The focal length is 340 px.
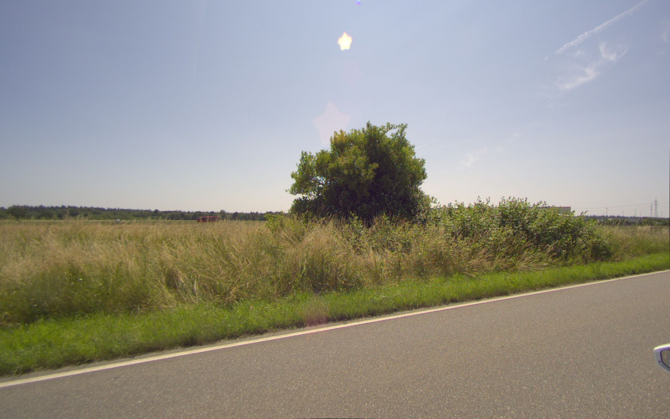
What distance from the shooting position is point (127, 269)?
6145 mm

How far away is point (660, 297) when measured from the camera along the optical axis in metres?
6.83

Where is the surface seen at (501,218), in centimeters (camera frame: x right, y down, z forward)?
(628, 25, 1314)

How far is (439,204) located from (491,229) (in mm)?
5268

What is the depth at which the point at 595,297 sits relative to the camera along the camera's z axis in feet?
22.4

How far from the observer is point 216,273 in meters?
7.10

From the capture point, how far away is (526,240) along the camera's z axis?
12447 mm

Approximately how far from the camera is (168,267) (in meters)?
6.94

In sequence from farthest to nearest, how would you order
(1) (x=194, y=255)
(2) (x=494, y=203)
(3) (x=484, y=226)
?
(2) (x=494, y=203) → (3) (x=484, y=226) → (1) (x=194, y=255)

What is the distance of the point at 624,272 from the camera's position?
34.2ft

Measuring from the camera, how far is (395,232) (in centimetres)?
1130

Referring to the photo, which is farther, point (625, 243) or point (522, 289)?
point (625, 243)

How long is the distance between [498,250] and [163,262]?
30.7 ft

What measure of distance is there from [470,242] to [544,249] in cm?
347

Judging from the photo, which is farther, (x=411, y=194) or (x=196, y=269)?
(x=411, y=194)

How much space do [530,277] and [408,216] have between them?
6374mm

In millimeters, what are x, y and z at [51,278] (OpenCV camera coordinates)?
(-4642, 1039, 5572)

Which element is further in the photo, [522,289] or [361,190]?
[361,190]

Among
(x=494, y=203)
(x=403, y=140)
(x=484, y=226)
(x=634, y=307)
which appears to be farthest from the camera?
(x=403, y=140)

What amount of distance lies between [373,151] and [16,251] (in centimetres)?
1178

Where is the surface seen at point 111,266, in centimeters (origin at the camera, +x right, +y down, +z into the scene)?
(-398, 92, 603)

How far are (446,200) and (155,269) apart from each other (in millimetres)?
12518

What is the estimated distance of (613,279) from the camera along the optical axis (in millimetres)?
8974
